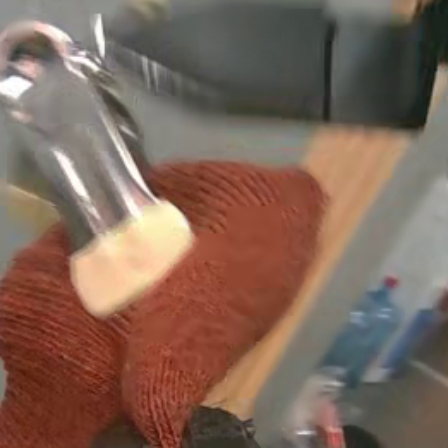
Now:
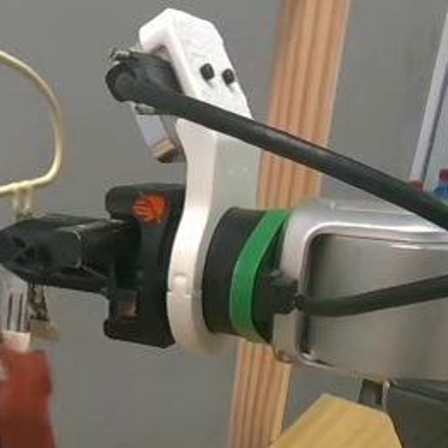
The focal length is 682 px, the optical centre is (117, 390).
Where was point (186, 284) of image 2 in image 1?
moved
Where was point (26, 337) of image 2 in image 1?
moved
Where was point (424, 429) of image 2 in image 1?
on the gripper
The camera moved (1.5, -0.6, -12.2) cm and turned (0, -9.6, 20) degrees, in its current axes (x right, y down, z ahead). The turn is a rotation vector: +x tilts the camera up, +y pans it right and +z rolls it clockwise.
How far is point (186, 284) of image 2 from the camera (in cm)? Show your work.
Match in image 1: it moved, so can't triangulate
Estimated depth ≈ 24.8 cm
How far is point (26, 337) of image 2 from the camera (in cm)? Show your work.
Match in image 1: it moved, so can't triangulate
Estimated depth ≈ 28.9 cm
